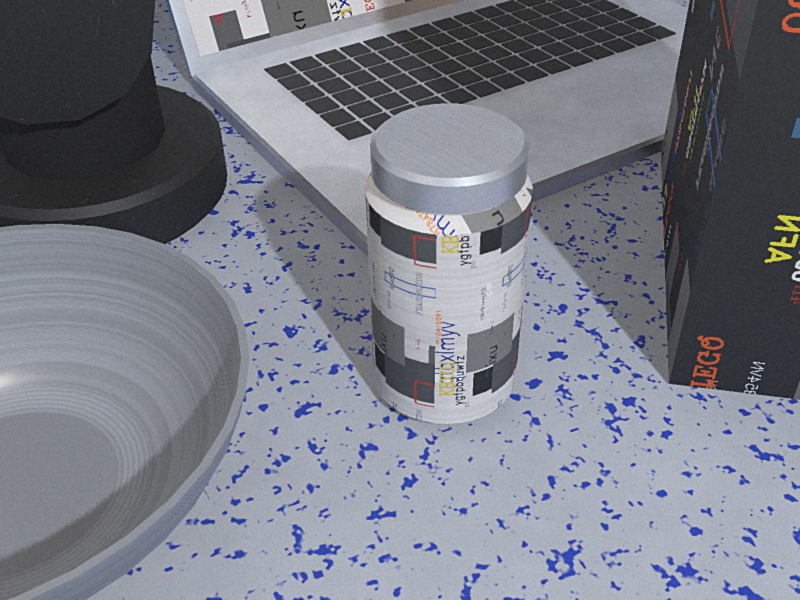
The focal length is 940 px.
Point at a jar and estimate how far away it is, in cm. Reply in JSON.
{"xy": [447, 259], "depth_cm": 33.1}
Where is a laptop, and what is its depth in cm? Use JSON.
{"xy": [429, 53], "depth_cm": 63.6}
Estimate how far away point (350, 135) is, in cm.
55.2
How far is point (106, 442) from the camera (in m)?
0.381
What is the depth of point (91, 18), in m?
0.410
